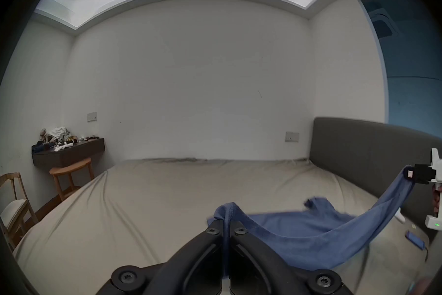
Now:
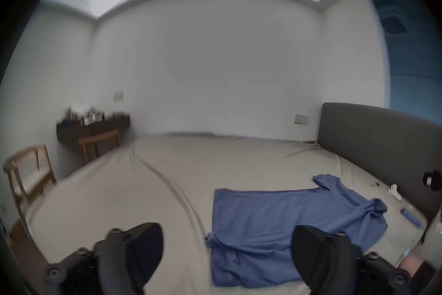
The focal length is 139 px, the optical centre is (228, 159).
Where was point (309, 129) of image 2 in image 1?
[300, 146]
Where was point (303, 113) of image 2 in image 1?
[294, 129]
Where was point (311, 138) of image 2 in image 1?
[302, 155]
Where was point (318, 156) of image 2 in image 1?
[314, 180]
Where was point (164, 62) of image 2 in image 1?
[139, 77]
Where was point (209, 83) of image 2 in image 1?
[189, 100]
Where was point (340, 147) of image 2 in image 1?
[336, 165]
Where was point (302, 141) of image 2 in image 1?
[293, 159]
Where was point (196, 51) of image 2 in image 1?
[174, 64]
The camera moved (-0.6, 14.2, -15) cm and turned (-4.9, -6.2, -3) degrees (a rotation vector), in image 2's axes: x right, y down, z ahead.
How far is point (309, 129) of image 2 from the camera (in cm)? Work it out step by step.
Match in image 1: (300, 146)
Lens distortion: too large to triangulate
Depth ~ 143.7 cm
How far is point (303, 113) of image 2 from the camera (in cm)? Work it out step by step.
Match in image 1: (294, 129)
Lens distortion: too large to triangulate
Depth ~ 137.3 cm
